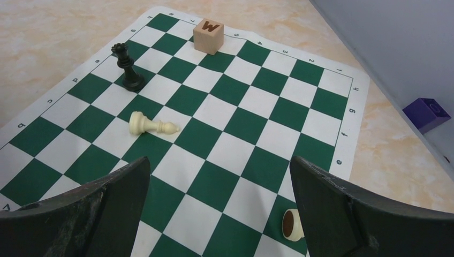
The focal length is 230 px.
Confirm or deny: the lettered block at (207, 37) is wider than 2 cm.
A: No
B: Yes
B
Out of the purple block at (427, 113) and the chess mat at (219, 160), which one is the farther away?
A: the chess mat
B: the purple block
B
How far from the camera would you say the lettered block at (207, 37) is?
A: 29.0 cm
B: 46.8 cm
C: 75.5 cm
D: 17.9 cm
A
